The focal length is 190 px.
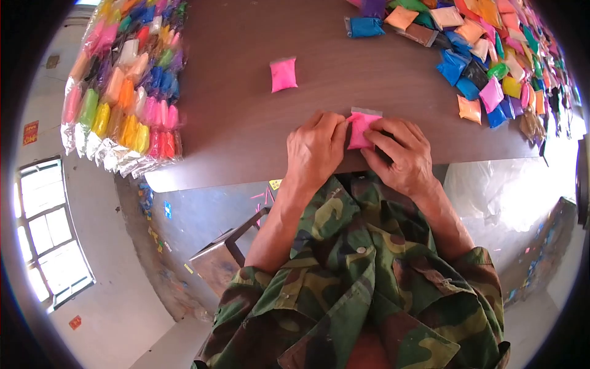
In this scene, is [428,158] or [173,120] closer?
[428,158]

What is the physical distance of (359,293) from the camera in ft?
0.607

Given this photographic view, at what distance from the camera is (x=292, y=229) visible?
1.010 feet

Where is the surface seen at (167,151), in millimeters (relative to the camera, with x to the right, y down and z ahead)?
(-310, -69, 342)

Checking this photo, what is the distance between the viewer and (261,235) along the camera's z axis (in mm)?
317

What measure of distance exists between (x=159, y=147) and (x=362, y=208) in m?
0.464

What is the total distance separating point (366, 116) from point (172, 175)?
521mm

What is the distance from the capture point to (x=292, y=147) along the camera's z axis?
0.276 meters

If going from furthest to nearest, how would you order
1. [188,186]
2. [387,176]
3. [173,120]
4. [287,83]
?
[188,186] → [173,120] → [287,83] → [387,176]

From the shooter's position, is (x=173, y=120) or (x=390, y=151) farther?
(x=173, y=120)

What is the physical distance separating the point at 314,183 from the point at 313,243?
0.163 m

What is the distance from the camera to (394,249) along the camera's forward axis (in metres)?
0.272

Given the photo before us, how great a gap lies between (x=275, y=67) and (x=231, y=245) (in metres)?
0.711

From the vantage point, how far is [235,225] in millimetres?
1242

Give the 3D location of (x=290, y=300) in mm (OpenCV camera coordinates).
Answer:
(-17, 142, 193)

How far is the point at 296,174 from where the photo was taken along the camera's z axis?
28.0 centimetres

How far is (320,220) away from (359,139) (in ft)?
0.671

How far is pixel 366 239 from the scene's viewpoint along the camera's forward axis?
11.29 inches

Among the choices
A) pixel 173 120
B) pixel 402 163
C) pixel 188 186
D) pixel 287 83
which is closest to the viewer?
pixel 402 163

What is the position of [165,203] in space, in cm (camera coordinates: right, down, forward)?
(-129.5, 20.8, 140.9)

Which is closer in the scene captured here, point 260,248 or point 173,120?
point 260,248

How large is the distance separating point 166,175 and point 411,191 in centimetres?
61.9

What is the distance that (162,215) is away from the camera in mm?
1472
